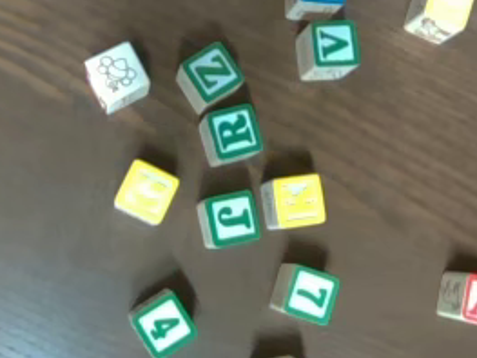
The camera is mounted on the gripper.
The vector from the yellow cube at (149, 186) to the block at (436, 15) has a length of 220 millimetres.
The photo places the block at (436, 15) at a depth of 385 millimetres.
The width across the yellow cube at (149, 186) works out to 30 millimetres.
